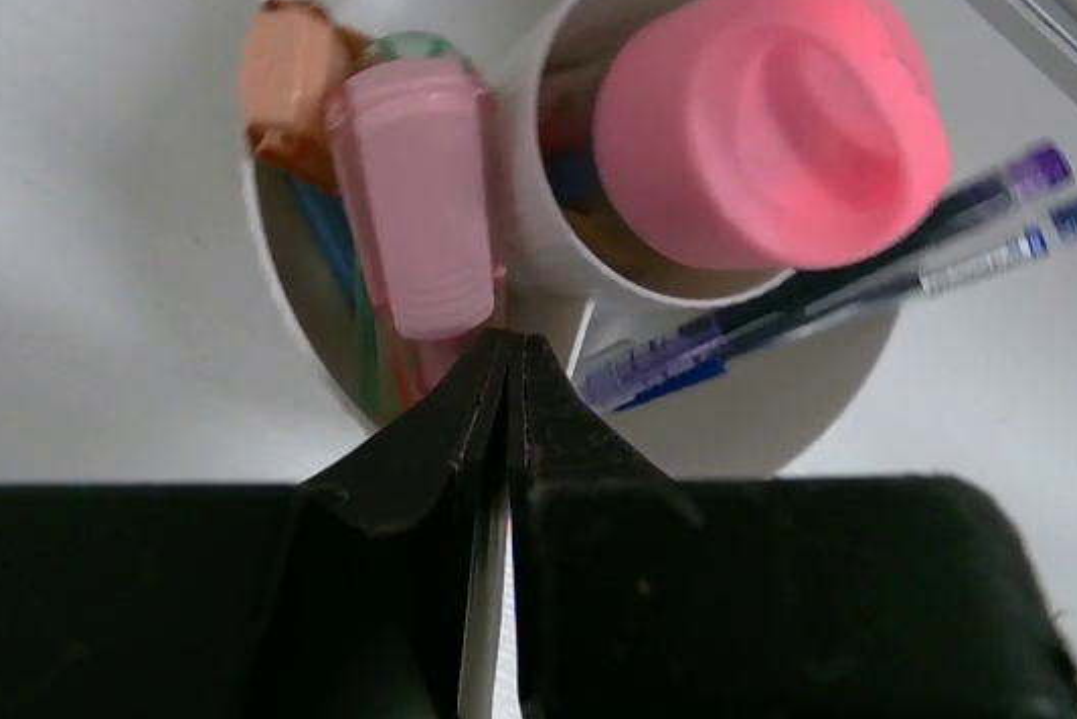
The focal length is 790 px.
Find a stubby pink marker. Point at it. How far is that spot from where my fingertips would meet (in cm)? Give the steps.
Where the fingertips would meet: pixel (510, 347), depth ≈ 14.9 cm
Stubby pink marker: pixel (772, 132), depth ≈ 10.0 cm
Ahead = object depth − fingertip depth = 10.0 − 14.9 = -4.9 cm
Right of the fingertips ≈ 3.5 cm
Down from the fingertips ≈ -3.2 cm
Distance = √(ahead² + right² + down²) = √((-4.9)² + 3.5² + (-3.2)²) = 6.8 cm
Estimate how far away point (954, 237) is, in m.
0.162
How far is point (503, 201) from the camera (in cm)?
14.4
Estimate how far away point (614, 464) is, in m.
0.085
